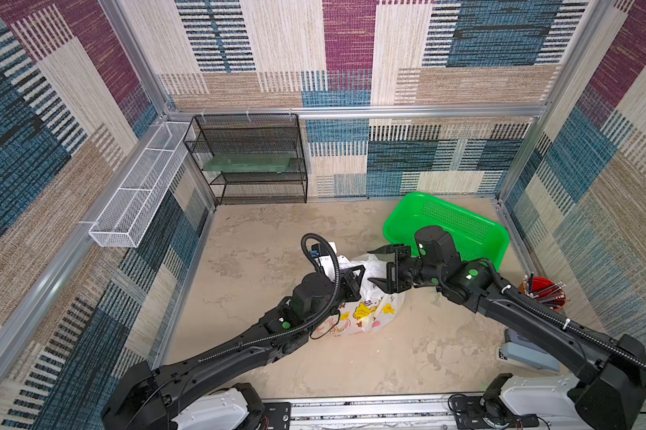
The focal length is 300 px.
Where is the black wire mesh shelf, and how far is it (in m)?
(251, 158), 1.089 m
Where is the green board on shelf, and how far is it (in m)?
(243, 162), 0.977 m
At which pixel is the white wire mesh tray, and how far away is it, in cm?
(124, 222), 71.4 cm
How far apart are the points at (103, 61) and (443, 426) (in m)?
1.201
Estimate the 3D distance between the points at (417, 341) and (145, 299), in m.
0.784
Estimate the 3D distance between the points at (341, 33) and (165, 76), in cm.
52.3
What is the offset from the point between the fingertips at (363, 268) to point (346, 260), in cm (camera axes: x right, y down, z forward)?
-4.2, -2.0, -1.5
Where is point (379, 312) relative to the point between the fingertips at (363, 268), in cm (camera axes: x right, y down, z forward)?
4.7, 13.2, 7.7
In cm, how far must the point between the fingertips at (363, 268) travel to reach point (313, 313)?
21.3
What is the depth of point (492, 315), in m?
0.526
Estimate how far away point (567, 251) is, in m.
0.918
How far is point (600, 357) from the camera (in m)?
0.419
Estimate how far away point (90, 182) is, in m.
0.682
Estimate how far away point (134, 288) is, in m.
0.811
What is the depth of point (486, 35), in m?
0.807
